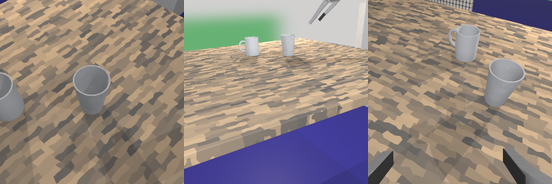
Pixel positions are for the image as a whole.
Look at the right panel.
- How far is the cup @ [499, 86] laterally from where the fingertips are (cm)? Tell me briefly.
- It's 10.4 centimetres right.
- Does the TCP fall short of the mug @ [465, 42] after 15 centimetres along its heading?
- Yes
- The mug @ [465, 42] sideways from the fingers: how far (cm)? Tell me briefly.
- Estimate: 4.2 centimetres right.
- How far back from the lens is the cup @ [499, 86] (cm)? Tell me briefly.
- It's roughly 30.9 centimetres from the lens.
